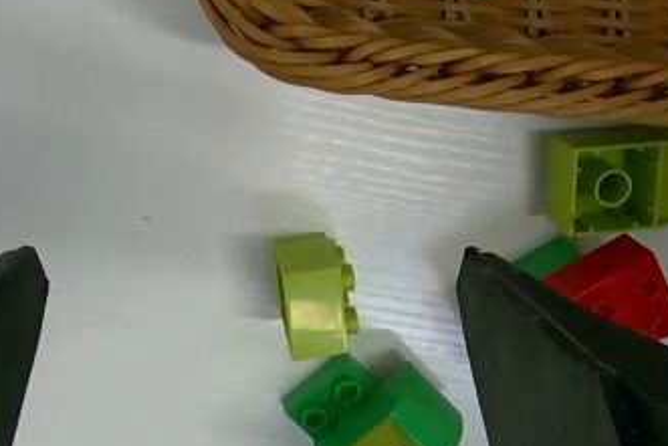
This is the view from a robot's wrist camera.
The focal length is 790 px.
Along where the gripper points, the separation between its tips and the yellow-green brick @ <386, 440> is 0.7 inches.
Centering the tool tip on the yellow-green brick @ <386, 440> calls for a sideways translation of 1.6 inches to the right.
